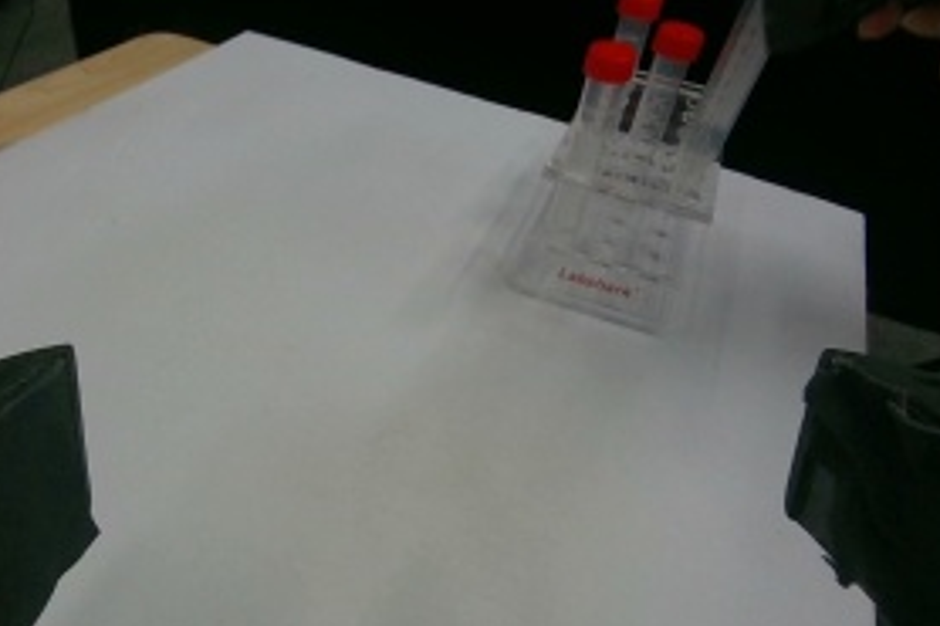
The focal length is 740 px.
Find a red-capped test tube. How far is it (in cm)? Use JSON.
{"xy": [610, 62], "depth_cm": 31.5}
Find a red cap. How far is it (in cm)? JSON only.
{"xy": [681, 38], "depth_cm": 34.1}
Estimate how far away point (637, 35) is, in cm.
39.6
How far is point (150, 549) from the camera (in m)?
0.26
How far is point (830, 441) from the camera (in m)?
0.08
